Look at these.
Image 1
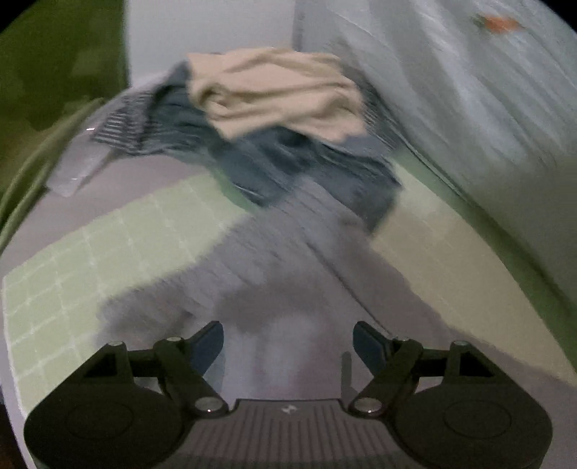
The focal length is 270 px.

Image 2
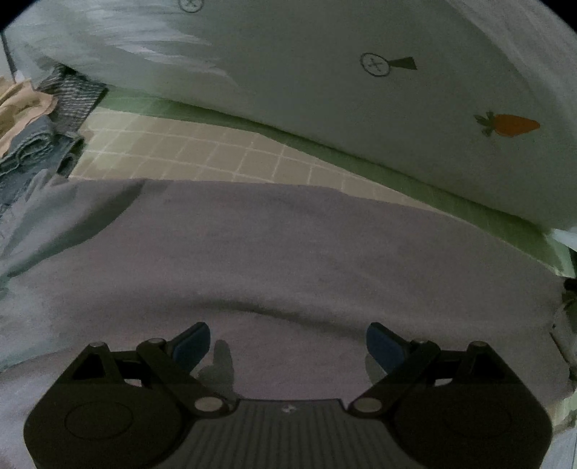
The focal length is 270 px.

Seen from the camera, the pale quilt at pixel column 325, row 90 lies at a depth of 22.4 centimetres.
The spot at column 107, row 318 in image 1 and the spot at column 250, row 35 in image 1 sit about 58.8 centimetres from each other.
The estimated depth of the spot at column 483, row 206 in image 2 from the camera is 32.2 centimetres.
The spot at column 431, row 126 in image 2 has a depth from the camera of 21.6 centimetres.
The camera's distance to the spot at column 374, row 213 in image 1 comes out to 30.2 centimetres.
